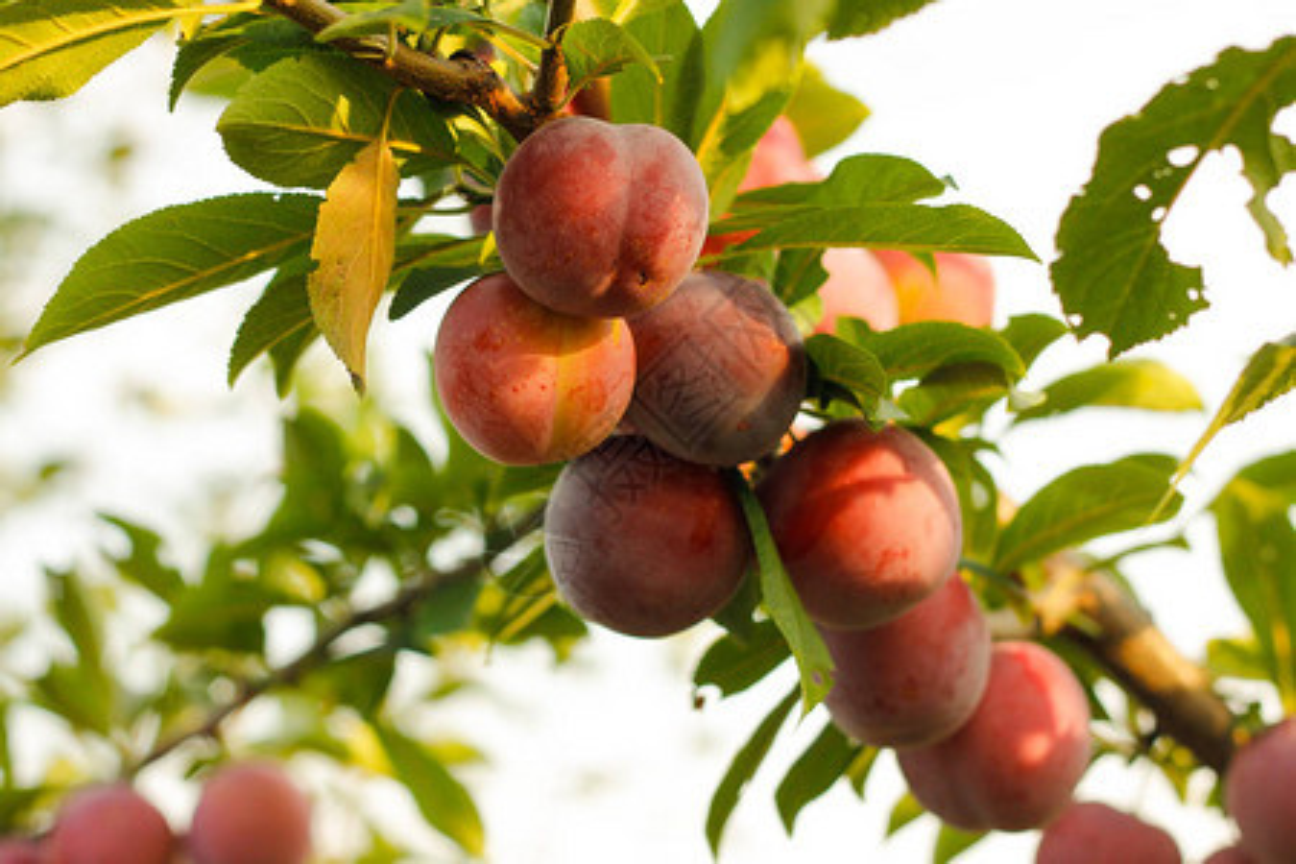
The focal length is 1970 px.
The camera's distance to the green leaf located at column 891, row 228 comes out to forty-six centimetres.
The 3D distance between the yellowing leaf located at column 355, row 254 and the green leaf located at column 891, row 228 comes to twelve centimetres.
The direct distance between the plum located at column 600, row 217 and the twig located at column 312, row 658 works out to thirty-six centimetres.
The camera's distance to the twig located at column 312, row 658 comes out to seventy-three centimetres.
Measured in 3D, the distance from the spot at column 522, row 254 to the spot at column 148, row 712 is forty-nine centimetres.
The vector from the spot at column 1254, row 571 to the spot at column 1107, row 511 has a length of ten centimetres.
